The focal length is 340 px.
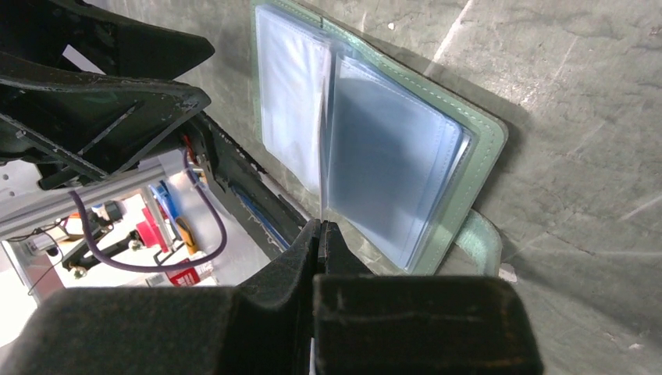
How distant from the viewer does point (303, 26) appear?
162 millimetres

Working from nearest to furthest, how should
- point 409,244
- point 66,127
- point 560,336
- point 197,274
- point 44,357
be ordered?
point 44,357 → point 560,336 → point 409,244 → point 66,127 → point 197,274

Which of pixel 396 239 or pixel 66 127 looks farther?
pixel 66 127

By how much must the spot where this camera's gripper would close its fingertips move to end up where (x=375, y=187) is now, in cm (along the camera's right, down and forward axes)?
(2.4, -1.8, 1.7)

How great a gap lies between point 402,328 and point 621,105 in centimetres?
9.4

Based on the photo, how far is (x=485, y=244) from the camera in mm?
135

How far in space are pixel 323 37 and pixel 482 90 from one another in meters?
0.077

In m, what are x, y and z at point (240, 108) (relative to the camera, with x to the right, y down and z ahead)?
(-0.080, -0.065, 0.282)

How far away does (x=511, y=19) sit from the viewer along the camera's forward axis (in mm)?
99

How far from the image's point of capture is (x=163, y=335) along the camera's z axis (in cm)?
3.1

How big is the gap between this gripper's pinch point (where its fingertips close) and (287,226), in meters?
0.163

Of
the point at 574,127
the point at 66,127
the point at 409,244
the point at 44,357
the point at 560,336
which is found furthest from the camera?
the point at 66,127

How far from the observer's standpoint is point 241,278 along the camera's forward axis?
21.73 inches

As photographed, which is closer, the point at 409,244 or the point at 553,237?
the point at 553,237

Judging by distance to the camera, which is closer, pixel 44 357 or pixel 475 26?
pixel 44 357

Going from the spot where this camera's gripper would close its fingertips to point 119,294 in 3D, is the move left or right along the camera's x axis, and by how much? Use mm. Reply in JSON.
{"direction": "left", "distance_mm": 16}

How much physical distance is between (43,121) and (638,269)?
0.885ft

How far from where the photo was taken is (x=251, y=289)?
2.81 inches

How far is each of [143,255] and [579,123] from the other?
154.4cm

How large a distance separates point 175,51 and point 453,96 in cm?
20.1

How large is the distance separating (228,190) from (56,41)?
208 mm

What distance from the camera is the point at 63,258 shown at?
1173mm

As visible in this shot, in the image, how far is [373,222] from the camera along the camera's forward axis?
0.592 feet

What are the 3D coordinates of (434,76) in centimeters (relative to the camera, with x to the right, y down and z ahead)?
(3.7, -4.1, 12.7)

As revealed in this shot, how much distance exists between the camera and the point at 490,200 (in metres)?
0.129

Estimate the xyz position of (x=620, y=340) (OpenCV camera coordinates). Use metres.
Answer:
(0.094, 0.051, 0.112)

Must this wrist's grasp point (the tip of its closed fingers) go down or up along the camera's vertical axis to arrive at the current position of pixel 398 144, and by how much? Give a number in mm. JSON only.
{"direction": "up", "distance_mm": 36}
